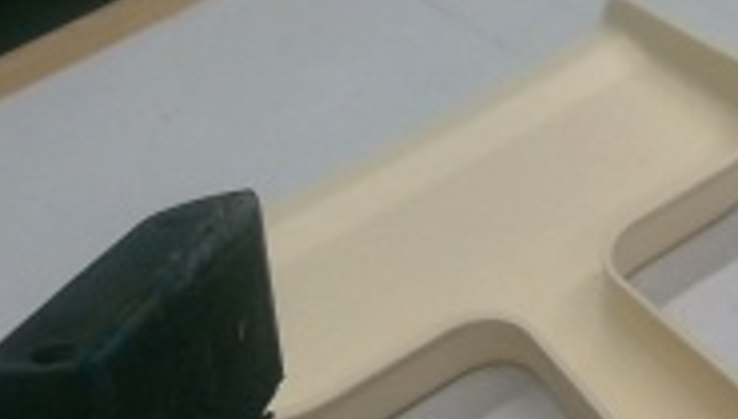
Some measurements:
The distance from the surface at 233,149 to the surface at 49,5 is 63.6 inches.
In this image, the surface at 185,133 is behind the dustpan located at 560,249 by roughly 4.5 inches.
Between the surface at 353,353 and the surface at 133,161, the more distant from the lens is the surface at 133,161.
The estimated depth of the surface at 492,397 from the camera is 7.9 inches.
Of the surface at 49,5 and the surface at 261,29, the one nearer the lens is the surface at 261,29.
